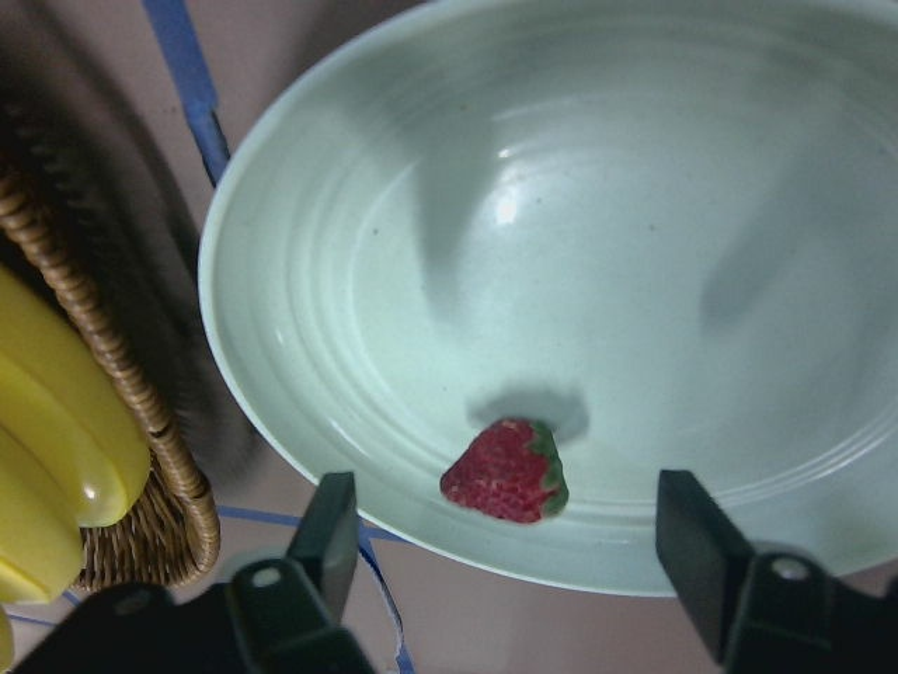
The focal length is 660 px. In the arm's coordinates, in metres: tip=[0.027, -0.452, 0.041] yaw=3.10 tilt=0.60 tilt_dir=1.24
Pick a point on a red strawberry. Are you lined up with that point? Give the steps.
Red strawberry: at (510, 478)
Spot straight below the gripper: (527, 380)
Error right in the image ≈ -0.001 m
Error up in the image ≈ -0.022 m
Image right, in the arm's axes = (cos(yaw), sin(yaw)) = (cos(3.10), sin(3.10)) = (-0.999, 0.042)
Image up, in the arm's axes = (-sin(yaw), cos(yaw)) = (-0.042, -0.999)
Move = error right · image right + error up · image up = -0.001 · (-0.999, 0.042) + (-0.022) · (-0.042, -0.999) = (0.002, 0.022) m
New position = tip + move = (0.027, -0.452) + (0.002, 0.022) = (0.029, -0.430) m
Distance to move = √(0.002² + 0.022²) = 0.022 m
Lined up (within 0.02 m)? 0.022 ≥ 0.02, so no
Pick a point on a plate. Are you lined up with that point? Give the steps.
Plate: at (606, 218)
Spot straight below the gripper: (527, 380)
Error right in the image ≈ 0.015 m
Error up in the image ≈ 0.058 m
Image right, in the arm's axes = (cos(yaw), sin(yaw)) = (cos(3.10), sin(3.10)) = (-0.999, 0.042)
Image up, in the arm's axes = (-sin(yaw), cos(yaw)) = (-0.042, -0.999)
Move = error right · image right + error up · image up = 0.015 · (-0.999, 0.042) + 0.058 · (-0.042, -0.999) = (-0.017, -0.057) m
New position = tip + move = (0.027, -0.452) + (-0.017, -0.057) = (0.010, -0.509) m
Distance to move = √((-0.017)² + (-0.057)²) = 0.059 m
Lined up (within 0.02 m)? 0.059 ≥ 0.02, so no
